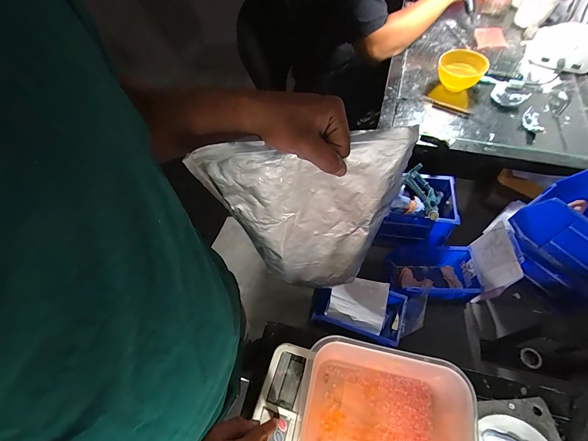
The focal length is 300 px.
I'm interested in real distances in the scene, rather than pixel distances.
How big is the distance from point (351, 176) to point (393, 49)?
698mm

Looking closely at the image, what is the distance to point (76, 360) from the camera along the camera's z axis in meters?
0.16

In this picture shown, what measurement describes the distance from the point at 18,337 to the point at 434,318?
70.9cm

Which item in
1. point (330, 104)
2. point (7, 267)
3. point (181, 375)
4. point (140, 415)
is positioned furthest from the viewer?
point (330, 104)

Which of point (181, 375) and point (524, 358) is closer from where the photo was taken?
point (181, 375)

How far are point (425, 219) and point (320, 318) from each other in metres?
0.30

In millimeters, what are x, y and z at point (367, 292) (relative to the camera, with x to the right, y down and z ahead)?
(145, 141, 600)

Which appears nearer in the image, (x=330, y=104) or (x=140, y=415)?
(x=140, y=415)

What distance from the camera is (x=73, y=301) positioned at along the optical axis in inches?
6.23

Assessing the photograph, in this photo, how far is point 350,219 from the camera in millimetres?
400

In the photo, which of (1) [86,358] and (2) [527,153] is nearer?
(1) [86,358]

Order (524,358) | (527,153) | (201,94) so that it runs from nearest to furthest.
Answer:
(201,94)
(524,358)
(527,153)

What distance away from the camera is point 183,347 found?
23.0 cm

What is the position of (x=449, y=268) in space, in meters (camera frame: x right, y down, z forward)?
(0.348, 0.106, 0.680)

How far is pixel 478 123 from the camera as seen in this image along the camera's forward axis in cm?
69.4

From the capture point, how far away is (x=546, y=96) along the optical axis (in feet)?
2.40

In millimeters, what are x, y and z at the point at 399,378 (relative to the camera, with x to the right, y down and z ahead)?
(135, 204, 392)

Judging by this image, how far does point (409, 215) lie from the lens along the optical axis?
65.3 cm

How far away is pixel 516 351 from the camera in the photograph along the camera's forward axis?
599mm

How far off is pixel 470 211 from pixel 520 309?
254mm

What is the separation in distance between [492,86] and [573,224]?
40.6 cm

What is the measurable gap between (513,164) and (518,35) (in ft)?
1.43

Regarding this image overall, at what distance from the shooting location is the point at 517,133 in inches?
27.16
